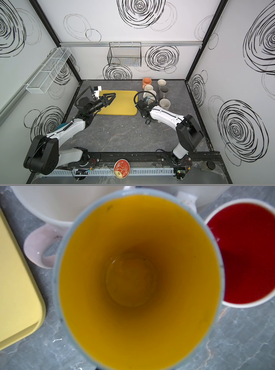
Input: left or right of the jaws: the red-lined mug at (250,253)
Reply in plain English.
Output: The answer is right.
Input: left or right of the jaws: the pink mug at (41,250)
Reply in plain English.
Output: The answer is left.
Input: How much up-down offset separates the pink mug at (41,250) from the TCP's approach line in the tool frame (centimetres)? No need to be exact. Reply in plain English.
Output: Approximately 7cm up.
Input: To aim the TCP right at the red-lined mug at (250,253), is that up or down in the image? Reply in plain English.
Output: It's up.
Input: How far forward until the jaws are level with the pink mug at (41,250) (centimetres)? No need to be exact. Reply in plain English.
Output: 3cm ahead.
Input: What forward distance along the tool axis separates the fingertips from the red-lined mug at (250,253) (centimetres)? No need to be exact. Reply in plain English.
Output: About 4cm, forward only.
